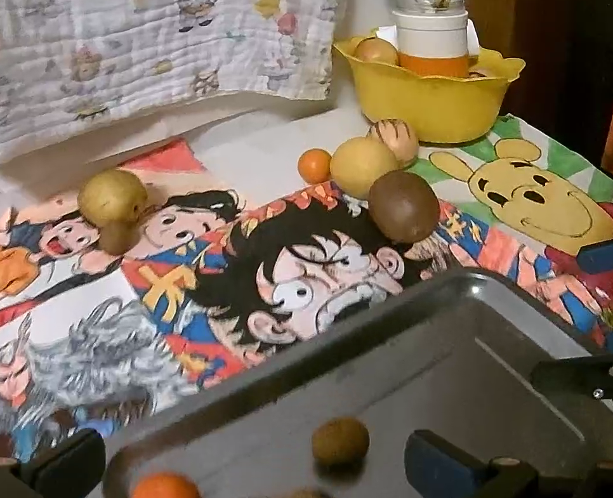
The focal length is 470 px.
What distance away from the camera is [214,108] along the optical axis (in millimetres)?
504

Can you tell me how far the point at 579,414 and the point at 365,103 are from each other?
0.405 m

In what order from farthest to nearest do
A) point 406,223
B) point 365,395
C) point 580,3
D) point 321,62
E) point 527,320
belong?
point 580,3
point 321,62
point 406,223
point 527,320
point 365,395

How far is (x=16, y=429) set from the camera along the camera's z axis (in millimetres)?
233

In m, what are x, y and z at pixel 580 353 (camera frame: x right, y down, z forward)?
(0.183, 0.061, 0.267)

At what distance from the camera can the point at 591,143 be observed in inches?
27.78

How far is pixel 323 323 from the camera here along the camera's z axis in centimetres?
31.4

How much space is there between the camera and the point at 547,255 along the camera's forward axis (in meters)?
0.360

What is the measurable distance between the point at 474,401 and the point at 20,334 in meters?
0.321

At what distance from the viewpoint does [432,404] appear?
0.261 metres

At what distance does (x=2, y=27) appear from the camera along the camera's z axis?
29.2cm

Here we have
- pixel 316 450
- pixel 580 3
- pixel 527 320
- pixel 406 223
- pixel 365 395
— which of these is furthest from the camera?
pixel 580 3

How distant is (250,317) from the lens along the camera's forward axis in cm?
32.0

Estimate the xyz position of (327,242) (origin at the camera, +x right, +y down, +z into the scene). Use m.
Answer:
(0.017, -0.005, 0.381)

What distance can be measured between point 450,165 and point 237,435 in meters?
0.374

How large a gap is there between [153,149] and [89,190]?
125mm

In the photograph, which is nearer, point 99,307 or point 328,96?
point 99,307

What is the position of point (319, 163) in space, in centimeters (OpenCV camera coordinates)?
(1.3, -8.2, 44.6)

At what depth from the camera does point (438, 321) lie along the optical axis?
312 mm

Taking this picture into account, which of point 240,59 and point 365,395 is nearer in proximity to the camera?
point 365,395

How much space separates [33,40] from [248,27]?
216 mm

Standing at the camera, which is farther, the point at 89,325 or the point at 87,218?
the point at 87,218

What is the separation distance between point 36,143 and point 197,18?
0.199 m
